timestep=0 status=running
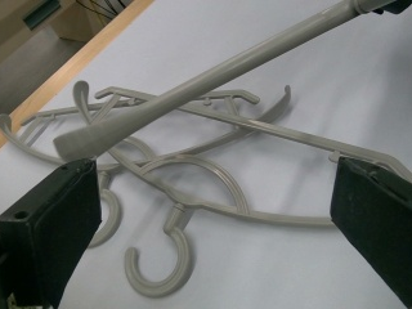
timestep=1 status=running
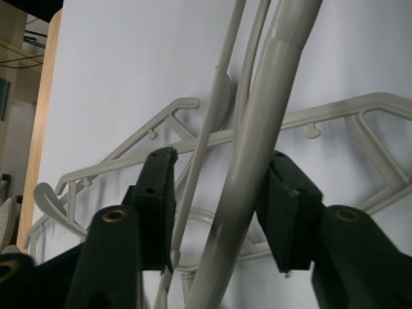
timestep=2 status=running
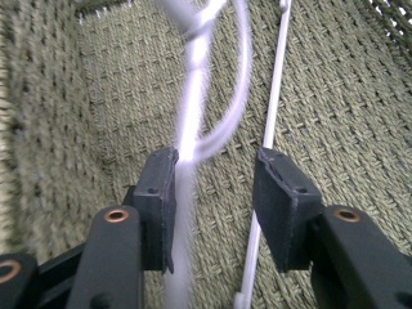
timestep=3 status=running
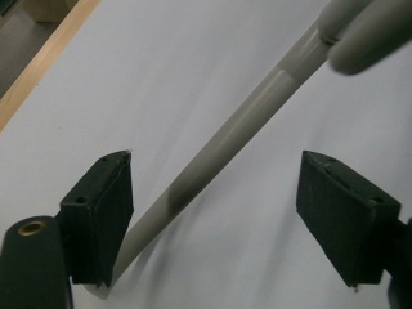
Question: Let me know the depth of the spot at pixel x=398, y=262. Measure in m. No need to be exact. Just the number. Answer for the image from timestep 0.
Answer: 0.07

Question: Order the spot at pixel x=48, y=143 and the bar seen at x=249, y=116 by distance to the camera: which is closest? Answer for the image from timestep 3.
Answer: bar seen at x=249, y=116

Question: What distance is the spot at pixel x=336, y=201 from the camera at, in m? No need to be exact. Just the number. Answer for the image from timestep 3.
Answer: 0.08

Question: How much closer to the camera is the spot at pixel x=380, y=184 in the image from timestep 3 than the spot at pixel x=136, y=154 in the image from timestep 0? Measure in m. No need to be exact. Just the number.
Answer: 0.13

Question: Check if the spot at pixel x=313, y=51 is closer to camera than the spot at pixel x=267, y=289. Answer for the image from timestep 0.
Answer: No.

